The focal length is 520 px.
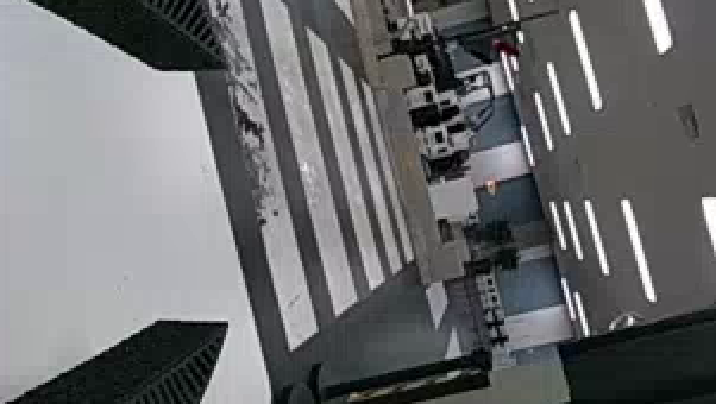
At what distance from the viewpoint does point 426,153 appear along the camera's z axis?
9.382 metres

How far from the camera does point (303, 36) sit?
4.148 metres

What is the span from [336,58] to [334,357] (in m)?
3.114

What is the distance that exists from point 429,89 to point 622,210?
4180mm

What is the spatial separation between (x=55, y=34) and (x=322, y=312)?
8.795 ft

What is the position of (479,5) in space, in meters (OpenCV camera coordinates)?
(3.529, -5.709, 14.599)

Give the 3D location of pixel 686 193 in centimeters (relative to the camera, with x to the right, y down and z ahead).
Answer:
(275.9, -7.0, 408.2)

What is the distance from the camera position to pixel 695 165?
12.353 feet

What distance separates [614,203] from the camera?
21.505ft

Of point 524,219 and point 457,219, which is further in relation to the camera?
point 524,219

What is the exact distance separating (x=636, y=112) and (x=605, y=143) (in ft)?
4.877

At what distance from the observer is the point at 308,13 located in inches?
175.32

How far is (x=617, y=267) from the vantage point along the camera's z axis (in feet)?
23.605

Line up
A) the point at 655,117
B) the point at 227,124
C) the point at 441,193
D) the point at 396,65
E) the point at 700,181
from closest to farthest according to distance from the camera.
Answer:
the point at 227,124 → the point at 700,181 → the point at 655,117 → the point at 396,65 → the point at 441,193

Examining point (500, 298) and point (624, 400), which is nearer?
point (624, 400)

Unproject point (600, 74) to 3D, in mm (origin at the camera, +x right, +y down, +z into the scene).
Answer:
(2807, -1476, 5697)

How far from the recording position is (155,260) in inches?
20.97

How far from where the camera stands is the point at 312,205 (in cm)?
334.5

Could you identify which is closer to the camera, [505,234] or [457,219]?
[457,219]

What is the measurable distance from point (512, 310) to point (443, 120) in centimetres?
766.4

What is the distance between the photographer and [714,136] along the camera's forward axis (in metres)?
3.336

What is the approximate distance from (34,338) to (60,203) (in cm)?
11.0

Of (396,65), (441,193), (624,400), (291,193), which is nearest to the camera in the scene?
(624,400)
